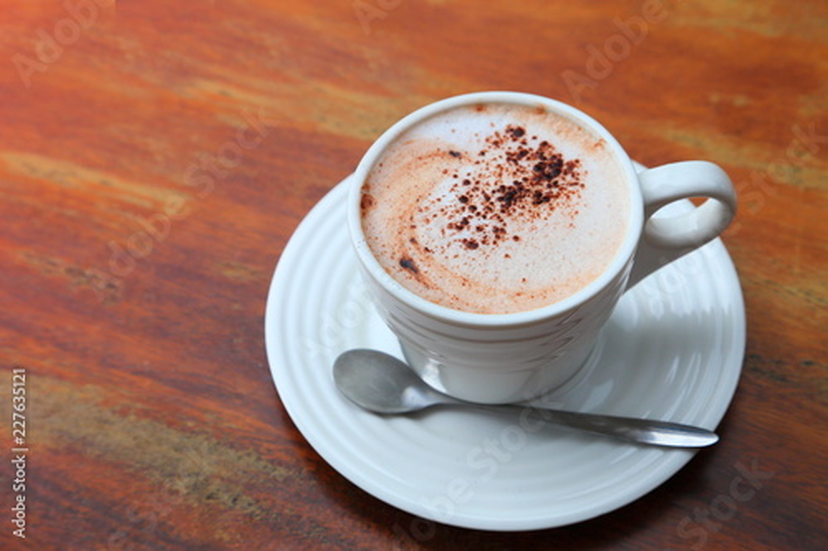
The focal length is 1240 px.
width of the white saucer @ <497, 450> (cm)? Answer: I'd put it at 14.1 centimetres.
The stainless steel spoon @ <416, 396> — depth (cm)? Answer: Estimated at 38.8 centimetres.
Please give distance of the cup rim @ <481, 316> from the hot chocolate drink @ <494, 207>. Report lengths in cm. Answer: Just about 4.3 centimetres.
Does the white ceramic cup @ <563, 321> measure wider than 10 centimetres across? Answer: no
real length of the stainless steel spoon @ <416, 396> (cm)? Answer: Roughly 12.1 centimetres.
